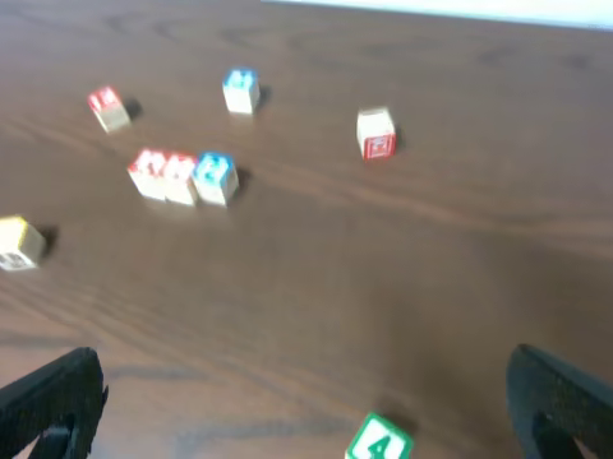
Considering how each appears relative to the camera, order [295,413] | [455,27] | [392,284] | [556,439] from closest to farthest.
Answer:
[556,439] → [295,413] → [392,284] → [455,27]

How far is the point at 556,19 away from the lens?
521mm

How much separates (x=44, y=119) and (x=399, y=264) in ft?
1.432

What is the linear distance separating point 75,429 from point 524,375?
0.313ft

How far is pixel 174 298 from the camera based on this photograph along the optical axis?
1.087ft

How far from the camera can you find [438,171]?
39.2 cm

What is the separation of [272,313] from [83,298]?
0.159 metres

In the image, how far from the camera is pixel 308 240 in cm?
35.6

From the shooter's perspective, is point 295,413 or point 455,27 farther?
point 455,27

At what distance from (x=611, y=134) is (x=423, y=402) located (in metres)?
0.328

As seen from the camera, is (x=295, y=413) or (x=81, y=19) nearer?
(x=295, y=413)

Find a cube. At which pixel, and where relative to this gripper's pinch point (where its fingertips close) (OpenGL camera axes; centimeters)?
[148, 172], offset (-14.1, 8.6, -27.9)

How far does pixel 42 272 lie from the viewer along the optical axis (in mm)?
354

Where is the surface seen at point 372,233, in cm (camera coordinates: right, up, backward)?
(5.6, -0.4, -35.6)

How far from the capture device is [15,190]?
0.412 m

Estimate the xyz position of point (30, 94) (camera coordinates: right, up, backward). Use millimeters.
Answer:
(-346, 169, -506)

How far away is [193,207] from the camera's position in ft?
1.263

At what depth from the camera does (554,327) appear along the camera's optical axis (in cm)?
30.0
